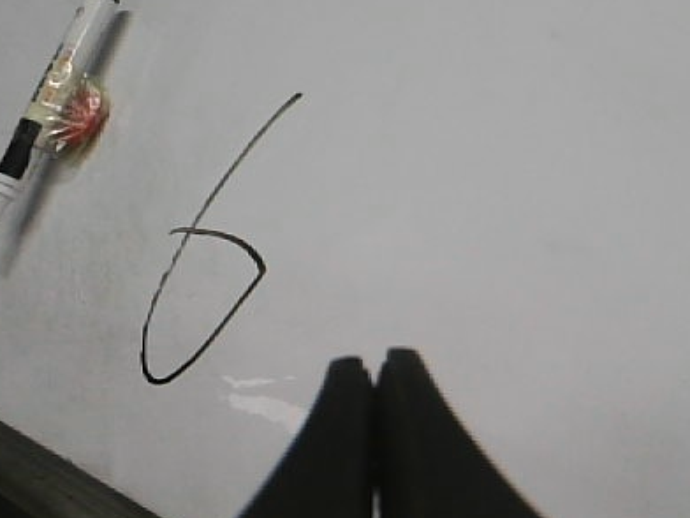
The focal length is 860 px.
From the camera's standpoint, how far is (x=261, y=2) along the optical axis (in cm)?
38.8

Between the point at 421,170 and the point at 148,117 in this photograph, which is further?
the point at 148,117

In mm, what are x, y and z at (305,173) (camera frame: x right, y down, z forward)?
(-16, -34, 341)

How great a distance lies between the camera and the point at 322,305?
0.317m

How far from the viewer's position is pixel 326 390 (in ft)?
0.336

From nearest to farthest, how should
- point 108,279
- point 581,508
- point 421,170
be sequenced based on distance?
point 581,508, point 421,170, point 108,279

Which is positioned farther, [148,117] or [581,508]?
[148,117]

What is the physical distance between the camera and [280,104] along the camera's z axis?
36.1 centimetres

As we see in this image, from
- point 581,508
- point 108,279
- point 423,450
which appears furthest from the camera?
point 108,279

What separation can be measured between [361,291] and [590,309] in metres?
0.083

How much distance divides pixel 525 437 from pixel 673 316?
0.056 m

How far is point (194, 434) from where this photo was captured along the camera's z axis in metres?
0.330

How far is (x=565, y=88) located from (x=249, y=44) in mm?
157

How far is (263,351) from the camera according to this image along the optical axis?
1.067ft

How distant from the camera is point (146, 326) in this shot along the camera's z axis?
36.1 centimetres

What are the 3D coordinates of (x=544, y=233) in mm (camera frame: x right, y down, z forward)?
(65, -8, 278)

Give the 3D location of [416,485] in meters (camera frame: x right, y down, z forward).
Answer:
(0.007, 0.021, 0.083)

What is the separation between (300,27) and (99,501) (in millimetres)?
207

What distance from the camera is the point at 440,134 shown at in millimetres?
312

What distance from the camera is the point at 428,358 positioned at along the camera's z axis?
11.31 inches

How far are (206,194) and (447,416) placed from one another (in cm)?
28.4

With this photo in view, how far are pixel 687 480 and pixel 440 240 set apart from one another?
10.8 centimetres
